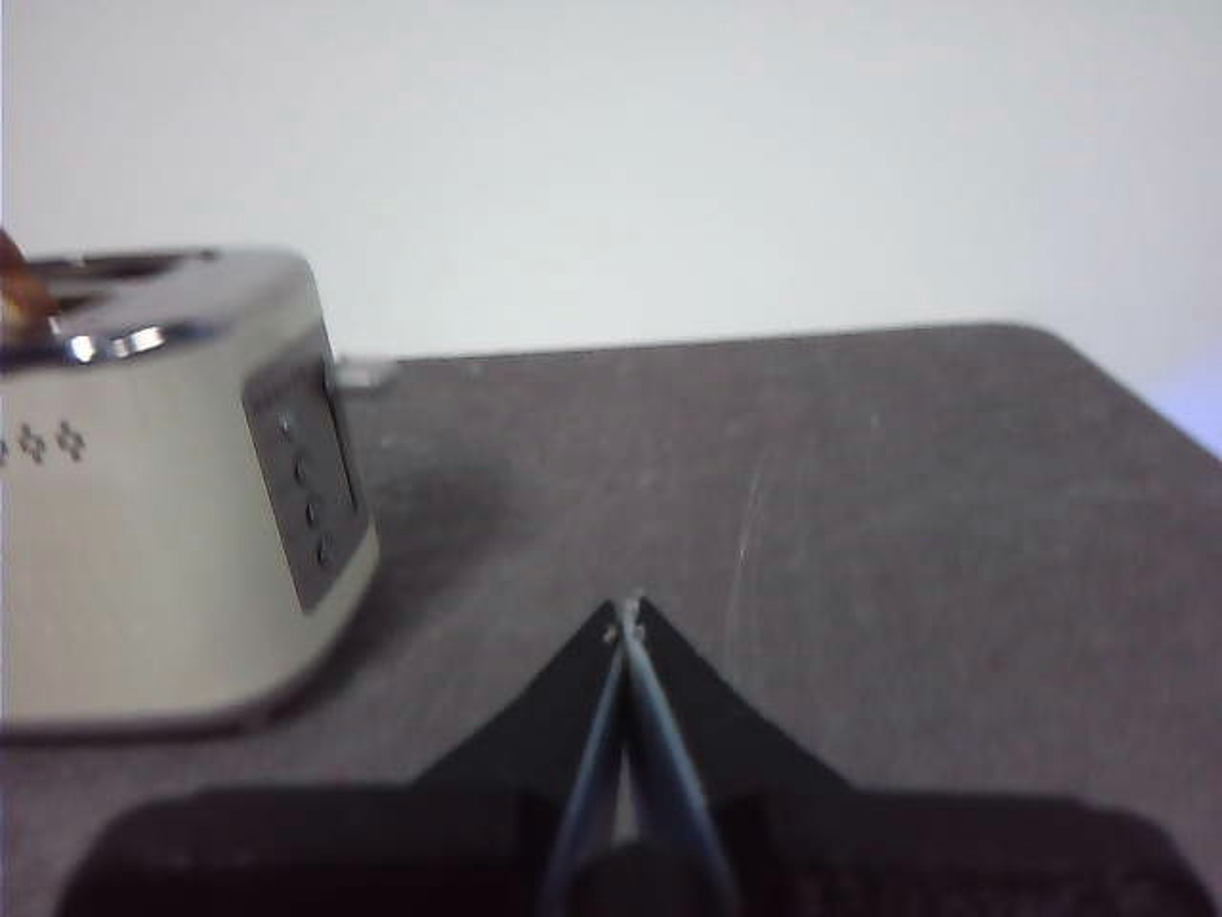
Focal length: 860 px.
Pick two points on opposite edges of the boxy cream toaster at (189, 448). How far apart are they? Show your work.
Real size ≈ 19.8 cm
Opposite edges: (189, 253), (189, 725)
Size in pixels = 725 - 253 = 472 px
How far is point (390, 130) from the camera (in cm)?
71.1
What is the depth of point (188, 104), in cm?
70.7
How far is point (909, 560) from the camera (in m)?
0.445
